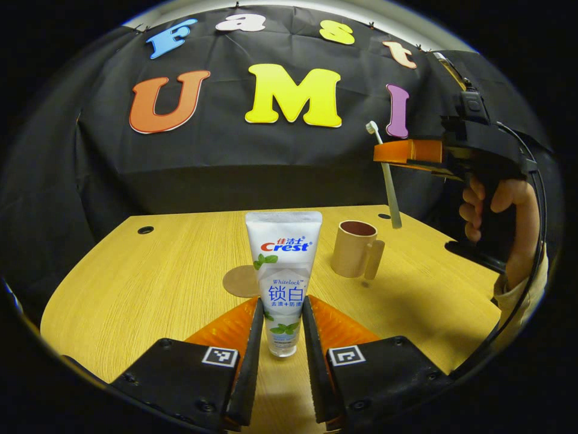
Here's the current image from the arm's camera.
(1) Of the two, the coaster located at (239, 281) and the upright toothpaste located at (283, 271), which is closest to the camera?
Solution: upright toothpaste
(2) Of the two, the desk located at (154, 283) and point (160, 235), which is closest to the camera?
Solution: desk located at (154, 283)
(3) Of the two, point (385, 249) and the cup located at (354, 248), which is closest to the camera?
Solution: cup located at (354, 248)
